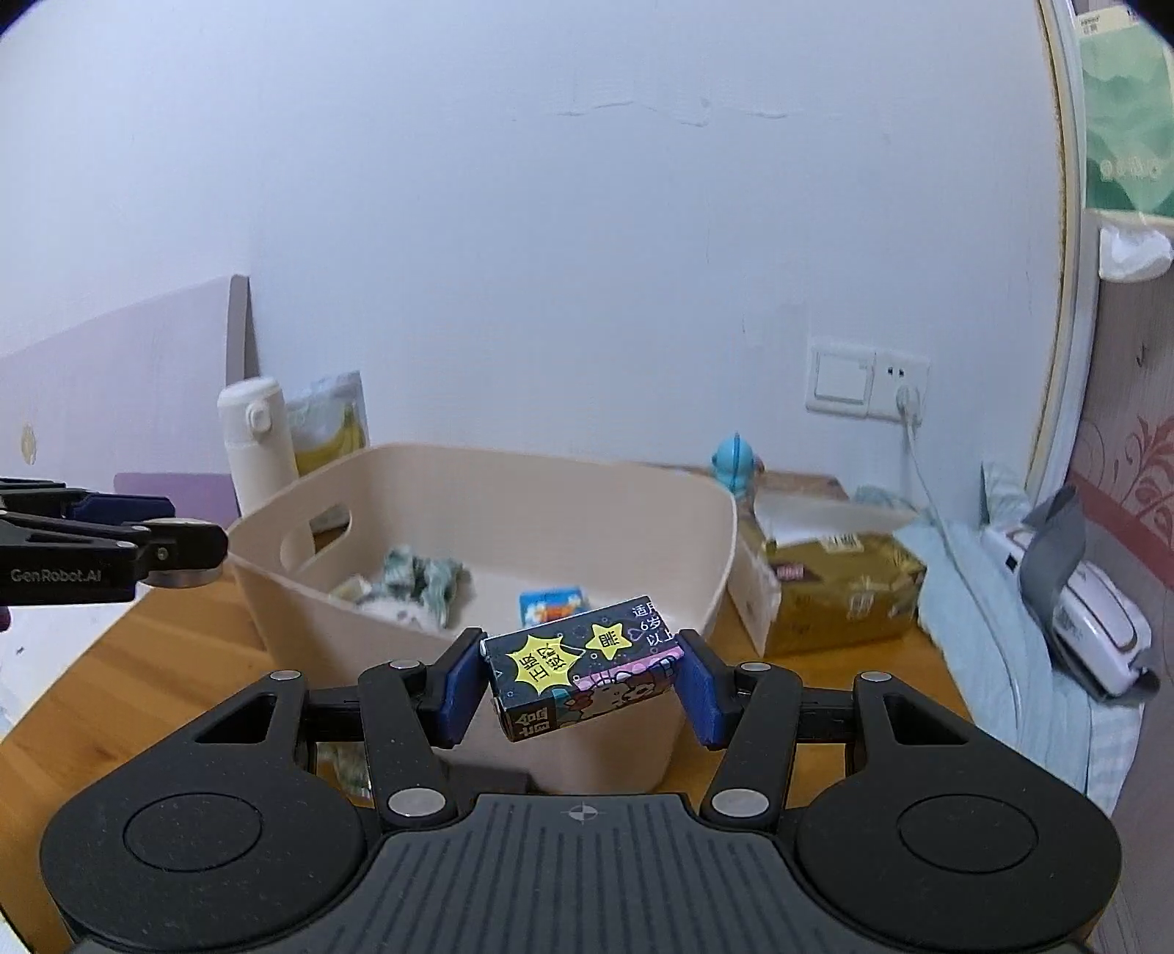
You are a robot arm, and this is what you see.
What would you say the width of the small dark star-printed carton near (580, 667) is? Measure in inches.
1.0 in

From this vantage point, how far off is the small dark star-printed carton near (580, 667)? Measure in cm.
12.3 cm

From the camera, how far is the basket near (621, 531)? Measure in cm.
39.5 cm

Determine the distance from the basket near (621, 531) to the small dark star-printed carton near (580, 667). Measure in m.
0.275 m

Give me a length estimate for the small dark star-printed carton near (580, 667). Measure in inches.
1.8 in

